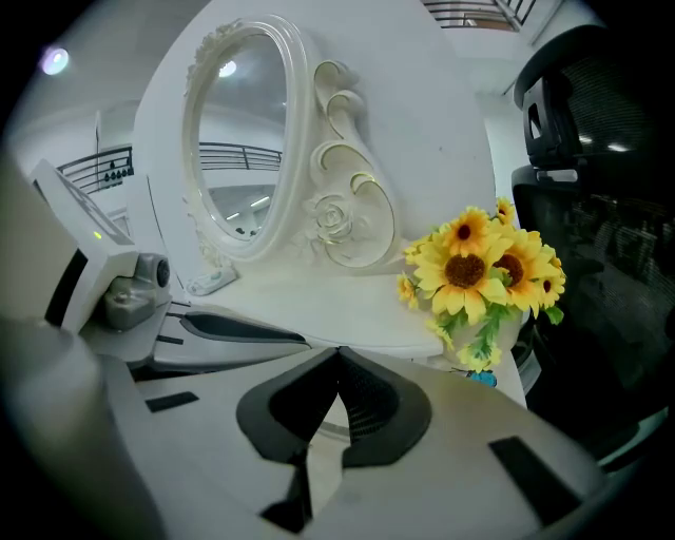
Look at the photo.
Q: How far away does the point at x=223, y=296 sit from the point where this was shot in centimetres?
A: 32.3 cm
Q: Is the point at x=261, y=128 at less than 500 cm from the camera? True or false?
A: true
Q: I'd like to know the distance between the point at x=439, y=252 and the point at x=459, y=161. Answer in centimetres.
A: 15.1 cm
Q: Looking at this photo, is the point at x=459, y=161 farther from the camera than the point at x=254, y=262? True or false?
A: false
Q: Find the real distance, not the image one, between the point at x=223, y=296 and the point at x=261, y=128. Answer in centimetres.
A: 474.7 cm
